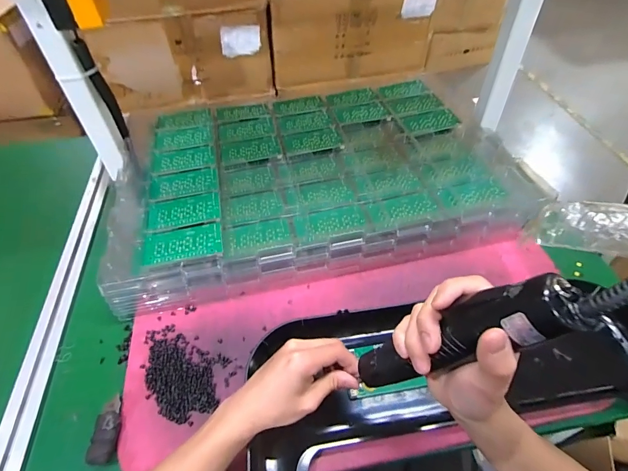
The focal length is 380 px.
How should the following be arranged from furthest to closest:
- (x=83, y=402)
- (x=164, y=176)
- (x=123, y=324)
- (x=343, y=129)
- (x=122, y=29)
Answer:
(x=122, y=29)
(x=343, y=129)
(x=164, y=176)
(x=123, y=324)
(x=83, y=402)

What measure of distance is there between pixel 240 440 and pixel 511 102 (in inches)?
105.20

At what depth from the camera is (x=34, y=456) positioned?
1.392ft

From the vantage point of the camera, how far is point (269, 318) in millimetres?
525

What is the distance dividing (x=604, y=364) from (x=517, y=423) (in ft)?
0.849

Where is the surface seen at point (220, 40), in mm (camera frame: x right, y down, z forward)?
(-272, -568, 1099)

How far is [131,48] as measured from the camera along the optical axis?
3.542ft

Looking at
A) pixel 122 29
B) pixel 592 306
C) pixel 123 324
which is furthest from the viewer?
pixel 122 29

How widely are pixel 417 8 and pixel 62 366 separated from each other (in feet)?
4.125

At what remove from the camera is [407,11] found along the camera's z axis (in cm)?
115.0

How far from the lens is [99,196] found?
0.725 m

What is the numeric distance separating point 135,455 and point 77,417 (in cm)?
9.6

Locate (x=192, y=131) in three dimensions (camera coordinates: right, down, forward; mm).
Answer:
(-235, -202, 733)

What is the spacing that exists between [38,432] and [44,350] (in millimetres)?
119

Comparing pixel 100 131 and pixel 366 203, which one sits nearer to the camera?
pixel 366 203

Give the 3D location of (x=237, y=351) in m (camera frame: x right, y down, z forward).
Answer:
(-0.101, 0.152, 0.495)

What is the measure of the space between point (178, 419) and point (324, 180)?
0.408 m

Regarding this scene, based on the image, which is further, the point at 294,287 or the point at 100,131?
the point at 100,131

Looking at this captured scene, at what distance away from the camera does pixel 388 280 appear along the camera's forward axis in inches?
21.99

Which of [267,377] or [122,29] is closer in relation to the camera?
[267,377]

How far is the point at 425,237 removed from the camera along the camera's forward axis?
558mm

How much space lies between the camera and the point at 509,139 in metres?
2.402

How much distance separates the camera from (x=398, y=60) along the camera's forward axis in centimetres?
126.2
